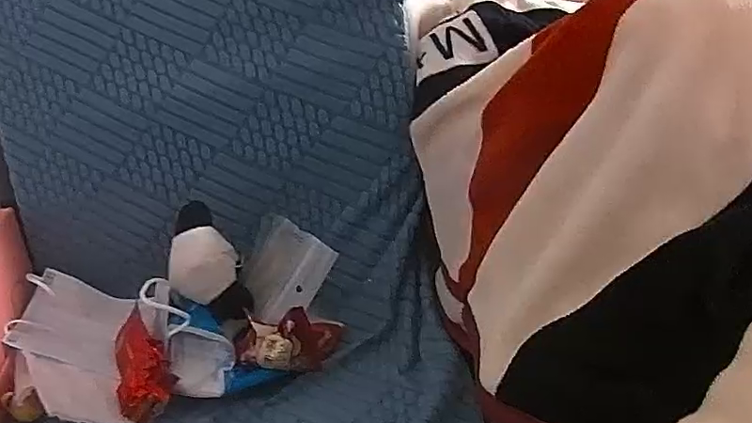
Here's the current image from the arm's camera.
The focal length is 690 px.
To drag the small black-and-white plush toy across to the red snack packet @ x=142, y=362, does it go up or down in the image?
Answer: down
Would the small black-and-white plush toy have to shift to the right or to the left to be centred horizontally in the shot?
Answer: right
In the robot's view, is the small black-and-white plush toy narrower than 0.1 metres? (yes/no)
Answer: yes
